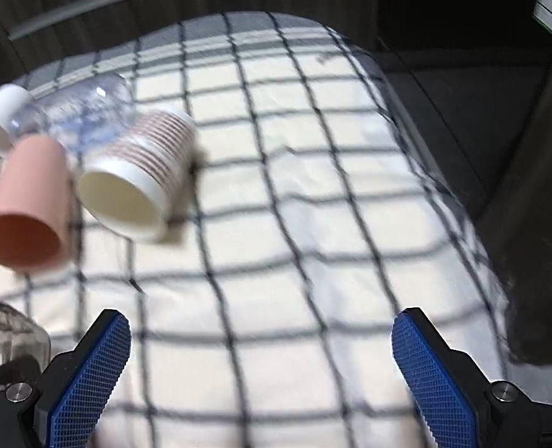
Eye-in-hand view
From this vantage point, how far off is the spot at pixel (295, 114)? Answer in millimeters. A rough figure will do. 342 millimeters
So how much further back is the spot at pixel (433, 119) than the spot at pixel (219, 45), then? Answer in millimeters. A rough figure will do. 348 millimeters
How far into the scene is the spot at pixel (371, 266), counting from the camera? Answer in millimeters. A rough figure will do. 250 millimeters
For this image, determine the depth of the spot at pixel (13, 12). Answer in millimeters. A rough figure will do. 708 millimeters
For my depth test, please say which of the spot at pixel (399, 18) and the spot at pixel (336, 94) is the farther object. the spot at pixel (399, 18)
What's the straight distance from the spot at pixel (13, 12) over to the spot at pixel (336, 94)? Answer in millimeters. A rough figure will do. 932 millimeters
